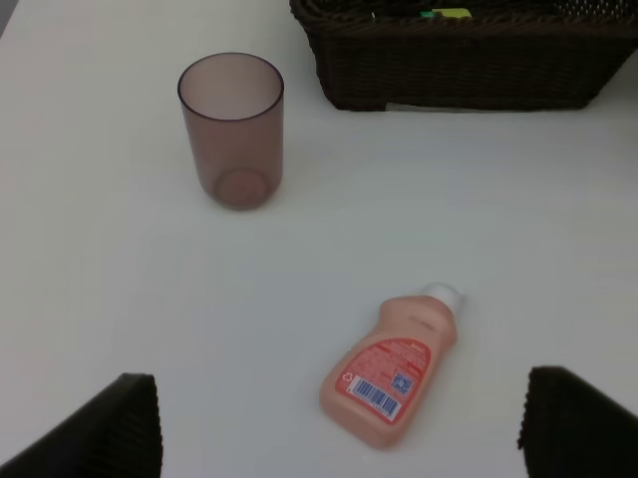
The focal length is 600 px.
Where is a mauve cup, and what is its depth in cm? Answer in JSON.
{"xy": [231, 130], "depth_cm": 38.5}
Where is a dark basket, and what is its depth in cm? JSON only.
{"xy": [469, 70], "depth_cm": 48.8}
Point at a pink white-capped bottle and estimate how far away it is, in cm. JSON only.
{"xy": [394, 369], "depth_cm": 36.2}
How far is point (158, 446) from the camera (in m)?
0.122
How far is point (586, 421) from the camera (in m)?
0.097
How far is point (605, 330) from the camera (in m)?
0.419
